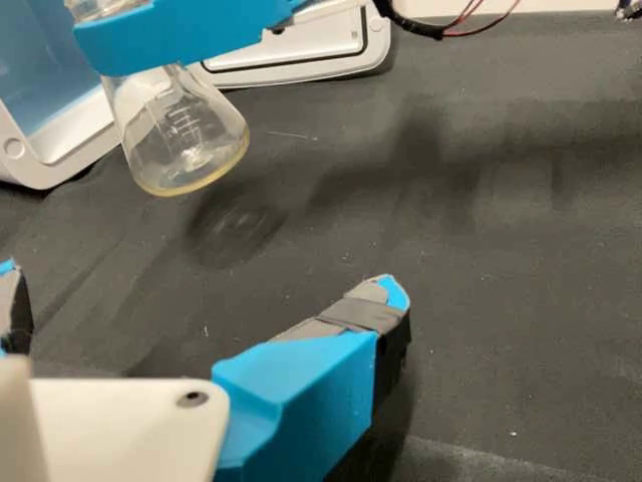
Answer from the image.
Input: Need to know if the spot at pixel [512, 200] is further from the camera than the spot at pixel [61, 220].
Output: No.
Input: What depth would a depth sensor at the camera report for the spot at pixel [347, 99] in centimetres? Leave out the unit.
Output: 55.1
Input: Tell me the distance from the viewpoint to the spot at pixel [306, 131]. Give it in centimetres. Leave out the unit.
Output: 51.0
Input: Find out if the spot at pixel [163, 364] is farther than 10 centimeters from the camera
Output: Yes.
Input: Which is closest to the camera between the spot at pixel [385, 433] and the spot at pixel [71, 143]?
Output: spot at pixel [385, 433]
